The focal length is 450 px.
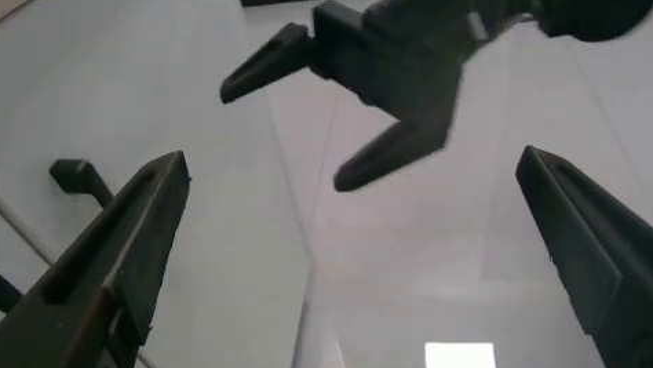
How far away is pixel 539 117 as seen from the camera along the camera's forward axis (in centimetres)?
117.6

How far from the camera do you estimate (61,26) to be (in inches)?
11.43

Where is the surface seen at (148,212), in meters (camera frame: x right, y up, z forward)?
(-0.039, -0.006, 0.097)

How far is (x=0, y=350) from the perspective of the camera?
0.07 metres

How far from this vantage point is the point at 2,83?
0.811 feet

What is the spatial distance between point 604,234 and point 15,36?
0.986 ft

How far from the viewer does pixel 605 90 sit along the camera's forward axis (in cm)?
121.9

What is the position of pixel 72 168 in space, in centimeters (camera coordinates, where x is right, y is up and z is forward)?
(-15.4, 0.9, 27.0)

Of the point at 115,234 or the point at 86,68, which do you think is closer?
the point at 115,234

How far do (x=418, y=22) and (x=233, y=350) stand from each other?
0.46 meters

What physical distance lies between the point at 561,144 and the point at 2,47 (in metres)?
1.13

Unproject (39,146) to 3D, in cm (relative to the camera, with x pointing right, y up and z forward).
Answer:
(-17.7, 2.3, 27.4)

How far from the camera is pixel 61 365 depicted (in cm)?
6.6

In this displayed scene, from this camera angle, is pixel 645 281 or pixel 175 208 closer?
pixel 645 281

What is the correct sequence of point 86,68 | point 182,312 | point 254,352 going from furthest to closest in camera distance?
point 254,352, point 182,312, point 86,68

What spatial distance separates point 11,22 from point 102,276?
0.24 metres

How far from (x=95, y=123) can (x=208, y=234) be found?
0.20m

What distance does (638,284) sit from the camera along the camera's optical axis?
0.08 metres

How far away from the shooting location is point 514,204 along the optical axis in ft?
3.23

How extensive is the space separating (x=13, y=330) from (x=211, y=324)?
1.493ft

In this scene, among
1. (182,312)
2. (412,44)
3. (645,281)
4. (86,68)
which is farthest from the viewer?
(182,312)

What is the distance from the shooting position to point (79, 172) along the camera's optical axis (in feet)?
0.88

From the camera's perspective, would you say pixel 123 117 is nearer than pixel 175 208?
No
